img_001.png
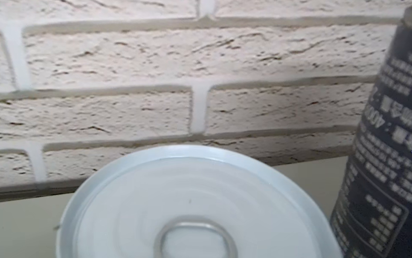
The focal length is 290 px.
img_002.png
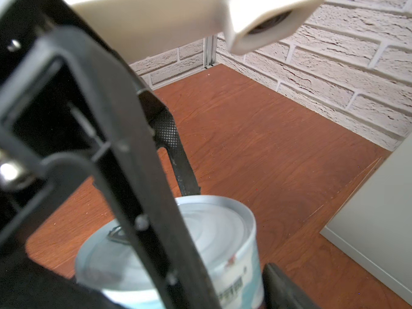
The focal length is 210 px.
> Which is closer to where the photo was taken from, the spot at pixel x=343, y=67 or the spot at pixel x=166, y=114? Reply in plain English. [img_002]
The spot at pixel x=166, y=114 is nearer.
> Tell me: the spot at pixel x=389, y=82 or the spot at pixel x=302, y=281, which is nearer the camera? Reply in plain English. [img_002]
Going with the spot at pixel x=302, y=281.
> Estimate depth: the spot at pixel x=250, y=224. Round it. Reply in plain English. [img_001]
It's 9 centimeters away.
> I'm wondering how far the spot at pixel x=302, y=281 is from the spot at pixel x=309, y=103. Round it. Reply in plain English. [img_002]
About 43 centimeters.
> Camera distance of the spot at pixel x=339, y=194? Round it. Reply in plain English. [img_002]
Roughly 40 centimeters from the viewpoint.
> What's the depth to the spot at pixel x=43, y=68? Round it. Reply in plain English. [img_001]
Estimated at 20 centimeters.
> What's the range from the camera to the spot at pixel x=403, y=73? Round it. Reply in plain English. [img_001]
10 centimeters.
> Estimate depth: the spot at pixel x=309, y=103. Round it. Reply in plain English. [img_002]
Depth: 59 centimeters.
